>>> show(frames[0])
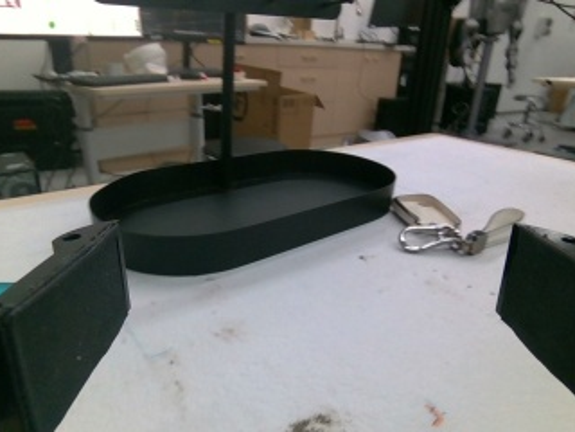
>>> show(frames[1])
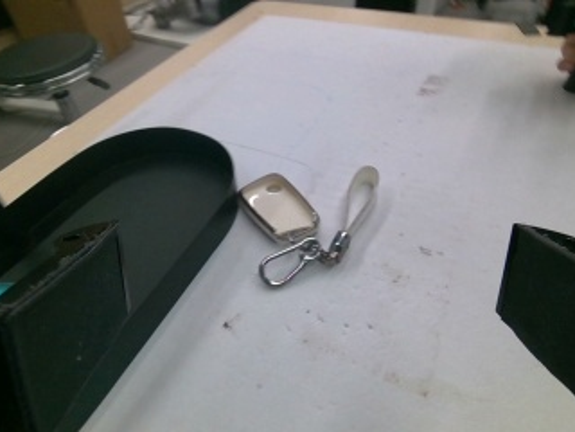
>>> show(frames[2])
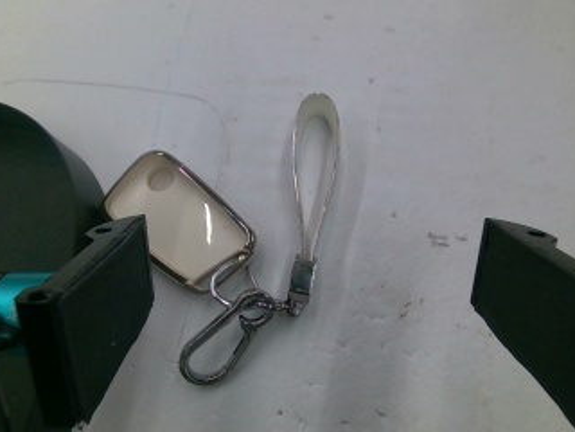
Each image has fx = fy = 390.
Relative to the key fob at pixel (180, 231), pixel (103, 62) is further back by 43 mm.
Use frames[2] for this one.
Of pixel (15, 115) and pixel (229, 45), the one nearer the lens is pixel (15, 115).
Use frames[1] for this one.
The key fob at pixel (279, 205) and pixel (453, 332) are 146 mm apart.
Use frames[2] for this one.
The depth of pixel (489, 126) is 180 mm.
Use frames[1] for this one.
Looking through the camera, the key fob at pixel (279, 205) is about 301 mm away.
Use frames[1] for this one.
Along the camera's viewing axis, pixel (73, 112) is 1265 mm out.
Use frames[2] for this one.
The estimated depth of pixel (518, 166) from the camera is 173 mm.
